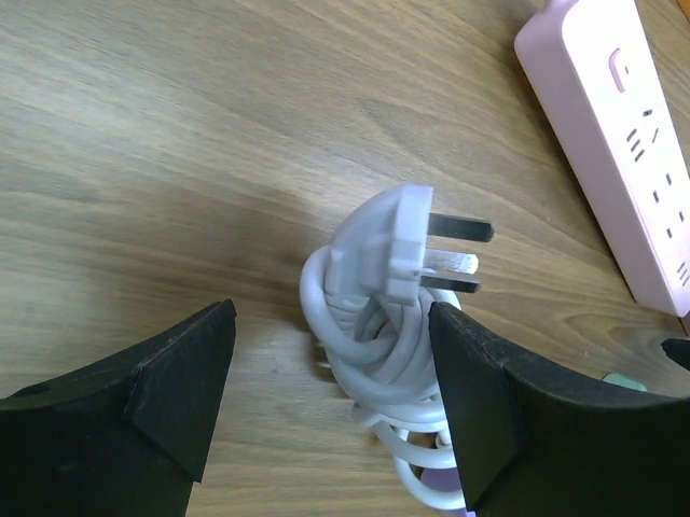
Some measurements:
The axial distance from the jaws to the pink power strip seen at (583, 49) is 4.0 in.
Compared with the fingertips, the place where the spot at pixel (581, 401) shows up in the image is lower.
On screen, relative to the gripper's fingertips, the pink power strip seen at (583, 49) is higher.
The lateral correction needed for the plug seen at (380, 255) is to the right.
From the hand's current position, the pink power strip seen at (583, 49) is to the right.
